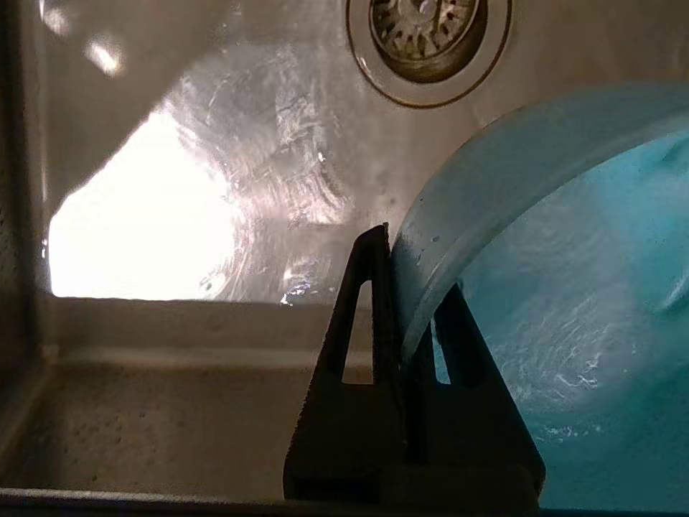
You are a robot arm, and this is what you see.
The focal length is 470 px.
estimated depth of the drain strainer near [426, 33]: 31.2 centimetres.
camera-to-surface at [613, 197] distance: 14.0 centimetres.
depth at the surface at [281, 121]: 31.0 centimetres.
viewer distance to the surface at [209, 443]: 28.4 centimetres.
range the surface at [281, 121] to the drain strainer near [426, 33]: 11.2 centimetres.
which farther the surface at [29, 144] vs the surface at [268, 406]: The surface at [268, 406].
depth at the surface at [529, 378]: 16.0 centimetres.
